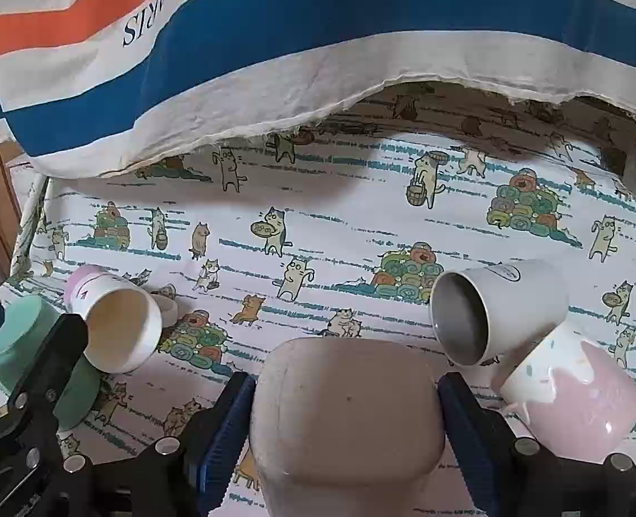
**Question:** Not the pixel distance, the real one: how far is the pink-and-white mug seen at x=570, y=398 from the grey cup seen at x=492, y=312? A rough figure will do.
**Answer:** 8cm

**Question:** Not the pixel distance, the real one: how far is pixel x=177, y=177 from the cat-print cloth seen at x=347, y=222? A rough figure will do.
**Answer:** 20cm

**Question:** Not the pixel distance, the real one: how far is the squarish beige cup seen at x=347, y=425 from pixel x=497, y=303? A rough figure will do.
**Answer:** 19cm

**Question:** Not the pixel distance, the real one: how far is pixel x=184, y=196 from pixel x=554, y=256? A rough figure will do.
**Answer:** 40cm

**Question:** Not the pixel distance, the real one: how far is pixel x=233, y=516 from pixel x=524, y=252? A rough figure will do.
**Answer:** 34cm

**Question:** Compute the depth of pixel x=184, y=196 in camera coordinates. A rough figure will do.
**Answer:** 37cm

